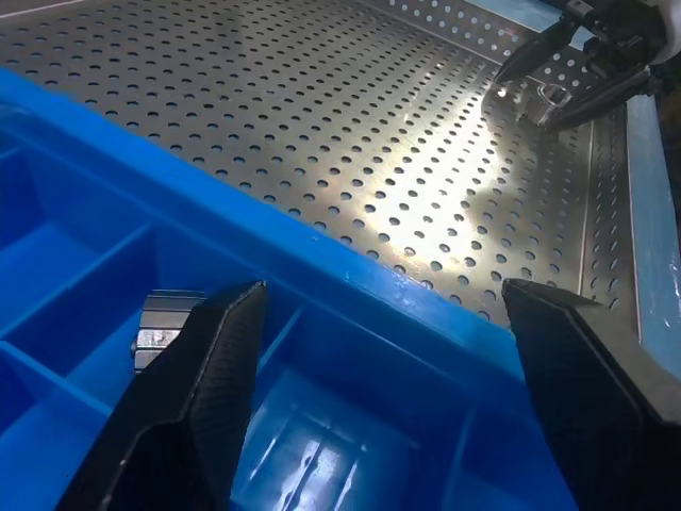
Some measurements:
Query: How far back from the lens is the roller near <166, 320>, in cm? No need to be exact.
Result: 12 centimeters
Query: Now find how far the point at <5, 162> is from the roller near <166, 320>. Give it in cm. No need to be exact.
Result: 8 centimeters
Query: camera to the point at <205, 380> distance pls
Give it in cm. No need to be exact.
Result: 7 centimeters
